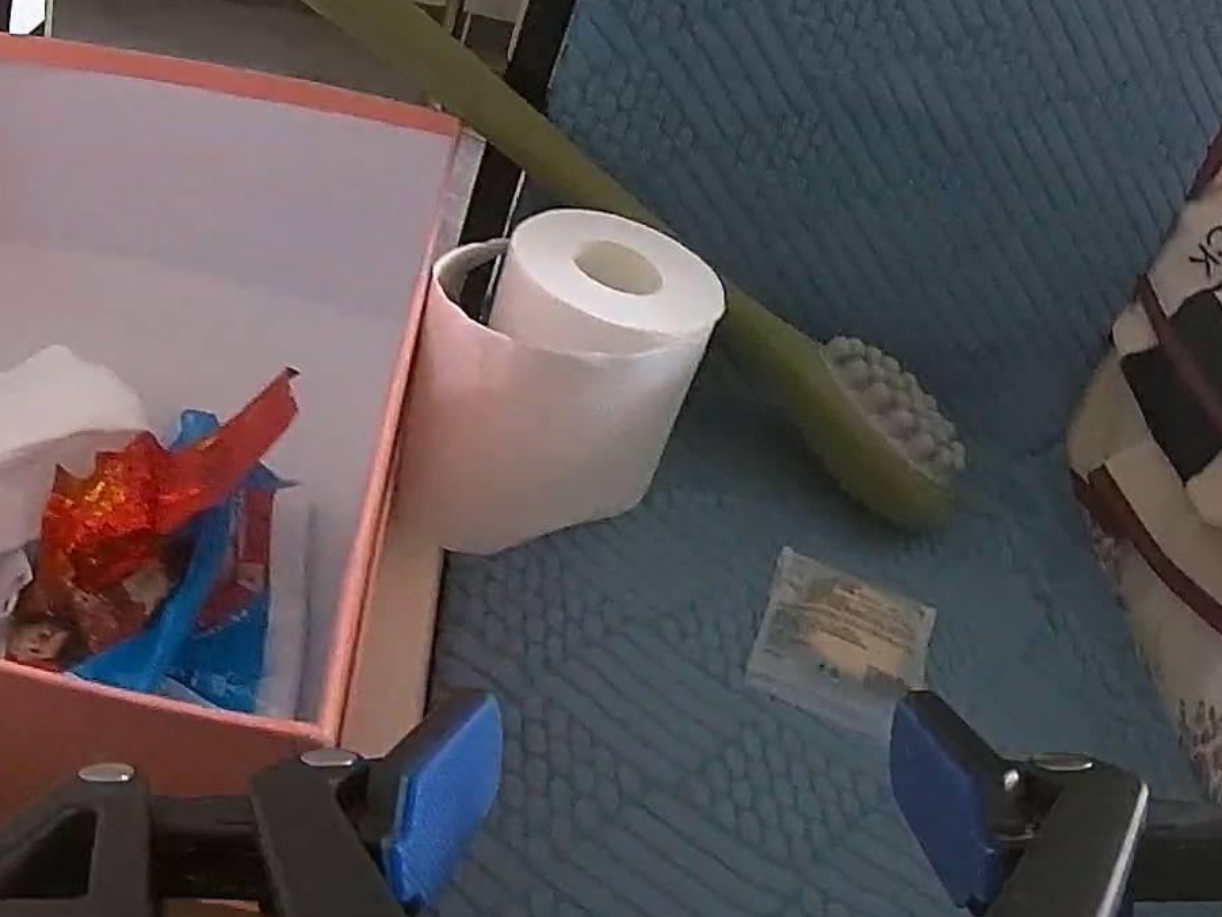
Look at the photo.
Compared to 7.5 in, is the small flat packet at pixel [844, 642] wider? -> no
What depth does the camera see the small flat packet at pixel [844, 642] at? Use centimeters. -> 44.1 cm
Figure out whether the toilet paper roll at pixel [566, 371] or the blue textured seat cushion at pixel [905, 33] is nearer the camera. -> the toilet paper roll
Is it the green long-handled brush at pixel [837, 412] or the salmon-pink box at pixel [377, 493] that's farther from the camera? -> the green long-handled brush
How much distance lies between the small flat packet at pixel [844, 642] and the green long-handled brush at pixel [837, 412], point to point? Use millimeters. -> 114 mm
